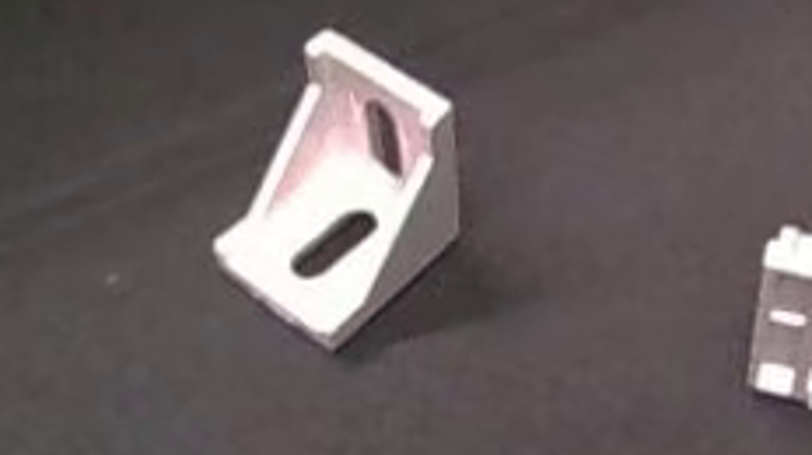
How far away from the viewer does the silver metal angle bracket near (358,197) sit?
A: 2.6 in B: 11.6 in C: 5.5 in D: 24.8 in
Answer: B
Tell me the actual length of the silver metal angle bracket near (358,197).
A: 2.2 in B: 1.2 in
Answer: A
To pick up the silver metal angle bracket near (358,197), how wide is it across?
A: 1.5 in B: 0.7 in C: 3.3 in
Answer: A
